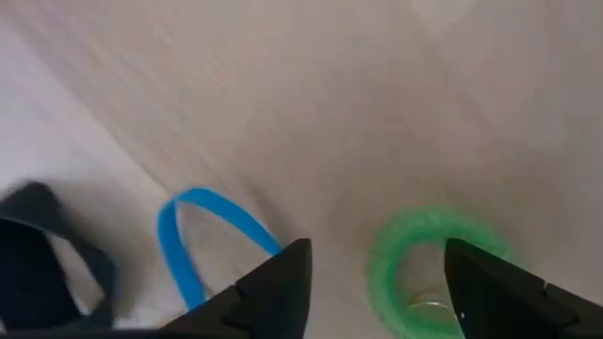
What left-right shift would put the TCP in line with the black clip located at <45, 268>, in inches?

left 4.5 inches

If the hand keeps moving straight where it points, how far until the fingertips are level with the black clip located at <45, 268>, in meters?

roughly 0.007 meters

